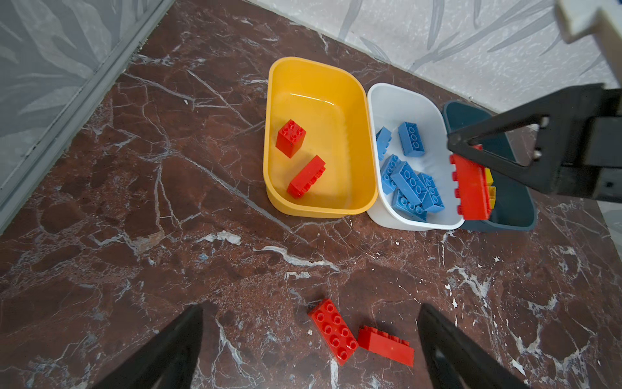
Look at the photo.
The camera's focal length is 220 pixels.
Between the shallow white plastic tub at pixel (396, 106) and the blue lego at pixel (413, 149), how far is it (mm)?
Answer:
86 millimetres.
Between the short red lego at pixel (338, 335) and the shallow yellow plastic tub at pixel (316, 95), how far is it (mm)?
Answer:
365 millimetres.
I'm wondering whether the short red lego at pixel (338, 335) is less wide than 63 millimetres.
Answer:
Yes.
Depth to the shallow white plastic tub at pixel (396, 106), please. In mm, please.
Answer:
428 millimetres.
